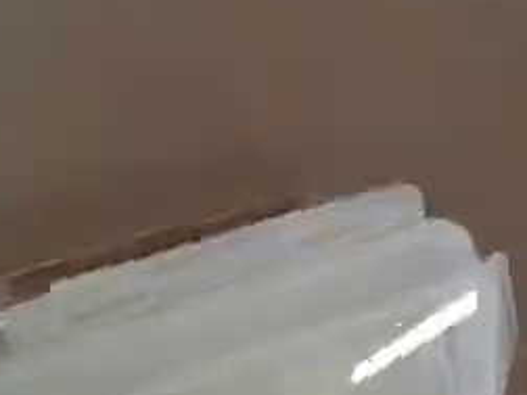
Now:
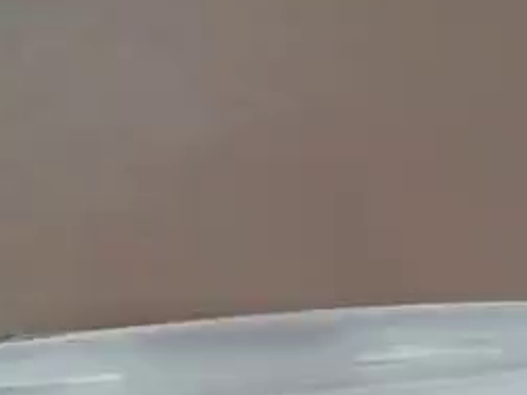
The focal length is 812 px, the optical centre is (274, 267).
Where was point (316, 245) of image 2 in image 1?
[215, 162]
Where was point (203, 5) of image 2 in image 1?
out of view
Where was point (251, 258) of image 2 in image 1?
[168, 181]
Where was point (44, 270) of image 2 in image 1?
[4, 223]
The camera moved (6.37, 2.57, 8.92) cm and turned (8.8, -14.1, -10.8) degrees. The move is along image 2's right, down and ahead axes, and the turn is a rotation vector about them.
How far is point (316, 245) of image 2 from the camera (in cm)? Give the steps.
Match in image 1: (215, 162)
Lens distortion: small
Corrected for the turn = (215, 162) rotated by (-8.8, 14.1, 10.8) degrees = (424, 296)
Shift in x = 424 - 316 = 108 px
Pixels from centre = 424 - 274 = 150 px
Depth = (focal length * move right - pixels from centre * move ahead) / shift = (812 * 6.37 - 150 * 8.92) / 108 = (5172.44 - 1338) / 108 = 3834.44 / 108 = 35.5 cm
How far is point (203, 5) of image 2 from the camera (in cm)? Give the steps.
Match in image 1: out of view, so can't triangulate
Depth by eye: about 33.9 cm
